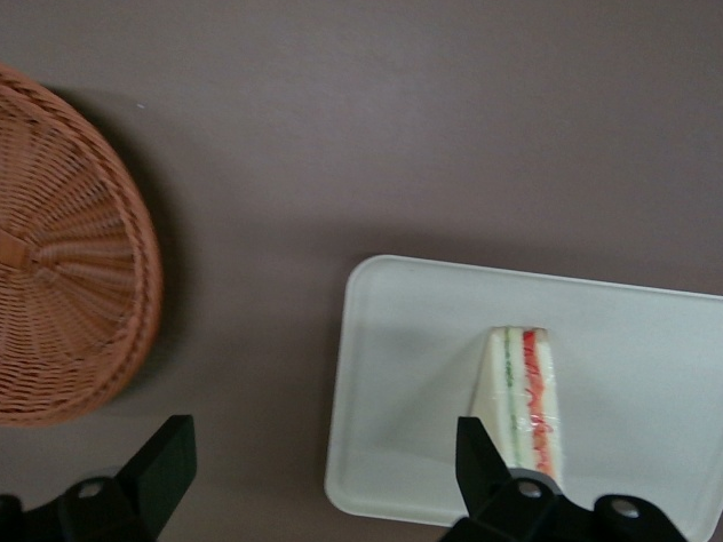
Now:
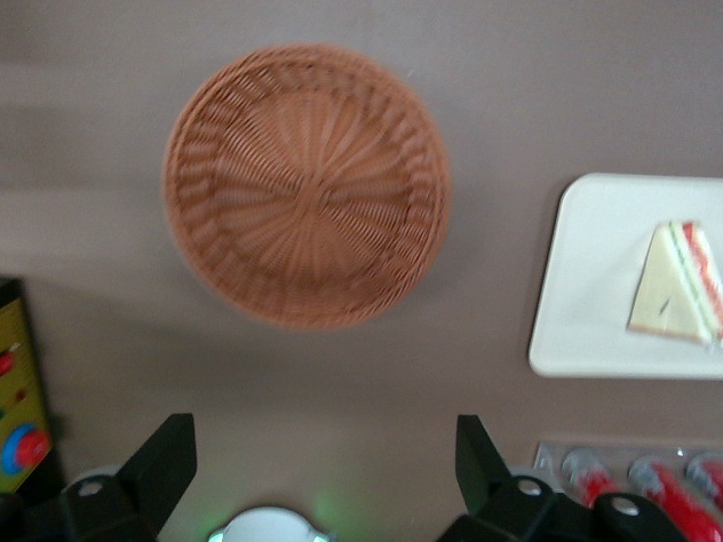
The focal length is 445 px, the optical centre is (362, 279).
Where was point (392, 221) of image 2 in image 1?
[121, 291]
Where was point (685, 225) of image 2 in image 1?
[527, 335]
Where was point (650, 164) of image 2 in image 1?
[472, 246]
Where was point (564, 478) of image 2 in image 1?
out of view
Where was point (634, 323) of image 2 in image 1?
hidden
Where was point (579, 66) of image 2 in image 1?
[361, 110]
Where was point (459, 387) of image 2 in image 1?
[241, 514]
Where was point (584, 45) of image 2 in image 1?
[364, 82]
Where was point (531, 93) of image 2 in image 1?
[299, 140]
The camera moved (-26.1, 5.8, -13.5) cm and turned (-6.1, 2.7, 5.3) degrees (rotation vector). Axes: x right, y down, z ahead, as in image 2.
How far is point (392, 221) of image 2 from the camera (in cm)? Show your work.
In image 1: (121, 291)
Lens distortion: small
Corrected for the turn = (121, 291) rotated by (6.1, -2.7, -5.3) degrees = (93, 267)
Shift in x = 93 - 392 = -299 px
Pixels from centre = 93 - 362 = -269 px
Depth = (focal length * move right - pixels from centre * move ahead) / shift = (445 * (-26.1) - (-269) * (-13.5)) / (-299) = (-11614.5 - 3631.5) / (-299) = -15246 / (-299) = 51.0 cm
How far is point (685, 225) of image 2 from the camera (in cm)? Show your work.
In image 1: (527, 335)
Lens distortion: small
Corrected for the turn = (527, 335) rotated by (6.1, -2.7, -5.3) degrees = (505, 273)
Shift in x = 505 - 685 = -180 px
Pixels from centre = 505 - 362 = 143 px
Depth = (focal length * move right - pixels from centre * move ahead) / shift = (445 * (-26.1) - 143 * (-13.5)) / (-180) = (-11614.5 - (-1930.5)) / (-180) = -9684 / (-180) = 53.8 cm
